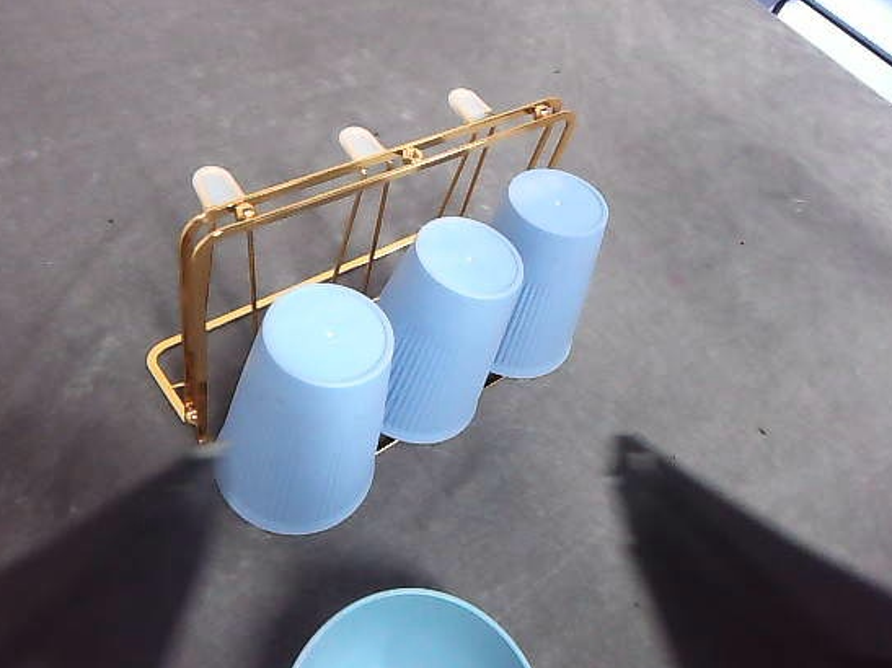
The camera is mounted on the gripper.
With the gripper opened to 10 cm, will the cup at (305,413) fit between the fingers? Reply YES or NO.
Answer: YES
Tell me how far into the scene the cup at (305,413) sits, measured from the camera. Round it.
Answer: Depth: 0.31 m.
